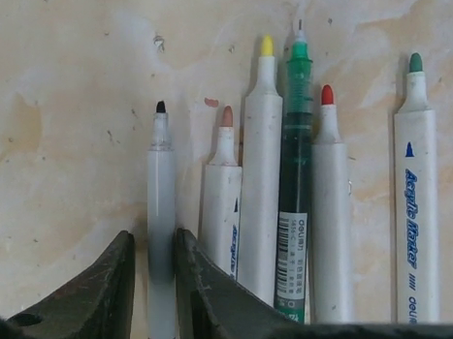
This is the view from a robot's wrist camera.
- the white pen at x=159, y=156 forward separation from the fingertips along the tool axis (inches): 0.7
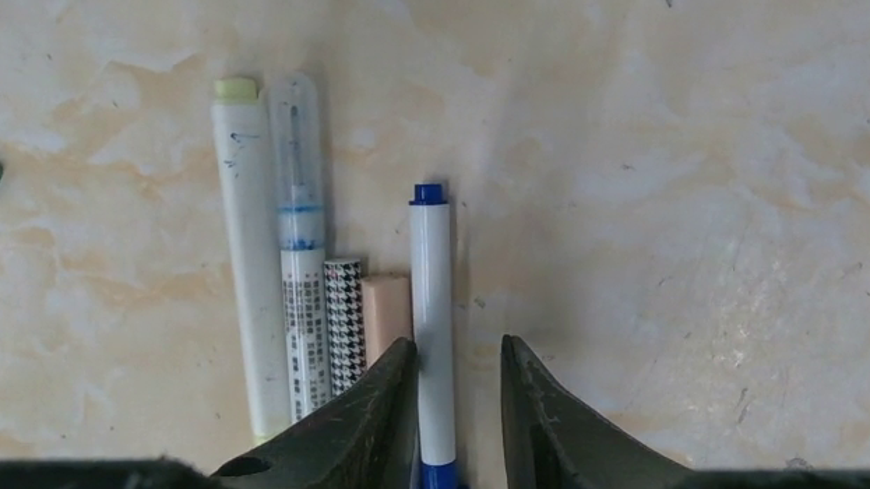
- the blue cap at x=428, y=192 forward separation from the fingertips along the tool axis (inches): 1.1
